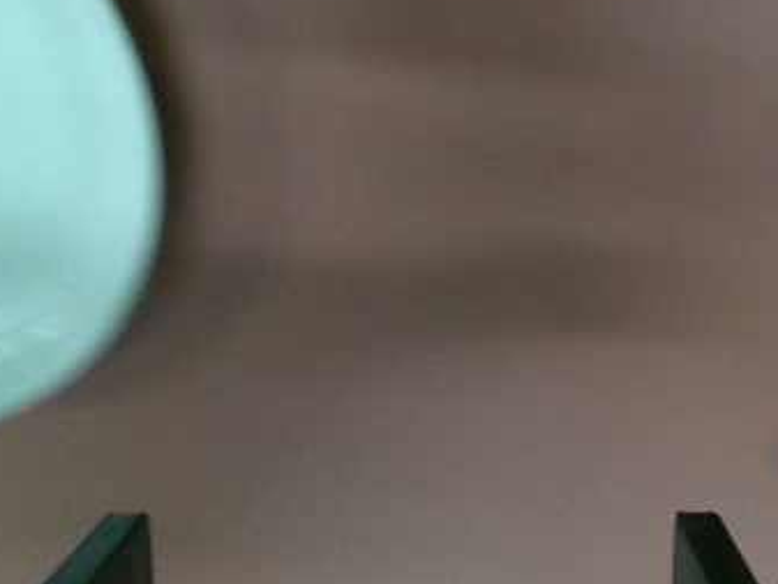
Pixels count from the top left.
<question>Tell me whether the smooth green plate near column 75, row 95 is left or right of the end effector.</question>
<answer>Left.</answer>
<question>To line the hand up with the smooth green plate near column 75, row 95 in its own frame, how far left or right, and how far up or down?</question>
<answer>Left by 10.1 centimeters, then up by 8.2 centimeters.</answer>
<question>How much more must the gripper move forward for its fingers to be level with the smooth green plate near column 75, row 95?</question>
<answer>9.2 centimeters.</answer>
